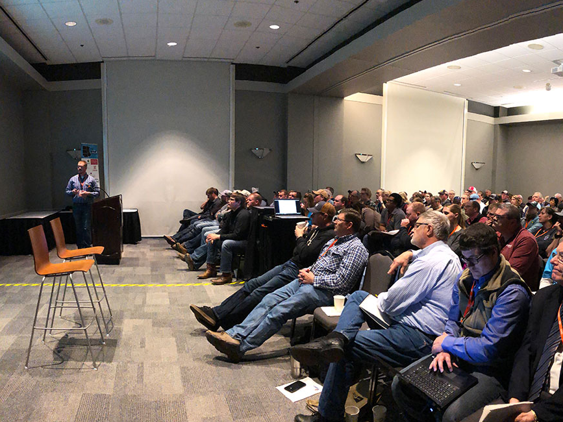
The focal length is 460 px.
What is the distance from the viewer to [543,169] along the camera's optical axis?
15.5 m

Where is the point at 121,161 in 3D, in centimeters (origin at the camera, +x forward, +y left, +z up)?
(1023, 339, 106)

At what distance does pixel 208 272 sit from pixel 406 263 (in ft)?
13.9

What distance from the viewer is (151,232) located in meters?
10.4

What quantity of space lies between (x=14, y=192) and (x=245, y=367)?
27.6 ft

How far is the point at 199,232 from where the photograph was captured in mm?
8228

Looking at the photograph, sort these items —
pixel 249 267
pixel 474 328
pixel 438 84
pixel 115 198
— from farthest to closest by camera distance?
1. pixel 438 84
2. pixel 115 198
3. pixel 249 267
4. pixel 474 328

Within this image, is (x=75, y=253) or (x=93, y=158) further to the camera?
(x=93, y=158)

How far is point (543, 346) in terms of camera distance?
1872 mm

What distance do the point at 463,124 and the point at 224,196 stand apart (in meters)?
9.63

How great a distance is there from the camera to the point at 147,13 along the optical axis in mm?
7147

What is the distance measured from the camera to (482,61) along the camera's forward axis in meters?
9.71

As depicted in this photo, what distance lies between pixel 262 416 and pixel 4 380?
1.91 m

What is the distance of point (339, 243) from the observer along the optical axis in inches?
145

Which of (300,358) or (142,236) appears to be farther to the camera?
(142,236)

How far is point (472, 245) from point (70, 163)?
10.6 m

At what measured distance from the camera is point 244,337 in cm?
362

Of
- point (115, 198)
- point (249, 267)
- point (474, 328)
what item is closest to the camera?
point (474, 328)

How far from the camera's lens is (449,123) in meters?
14.3

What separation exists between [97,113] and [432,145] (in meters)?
9.29

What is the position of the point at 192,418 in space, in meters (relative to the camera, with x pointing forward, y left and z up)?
(2.84, 0.54, -1.27)

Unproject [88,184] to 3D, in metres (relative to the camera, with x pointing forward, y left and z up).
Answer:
(8.32, 3.31, 0.45)

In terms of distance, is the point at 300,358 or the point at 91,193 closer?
the point at 300,358
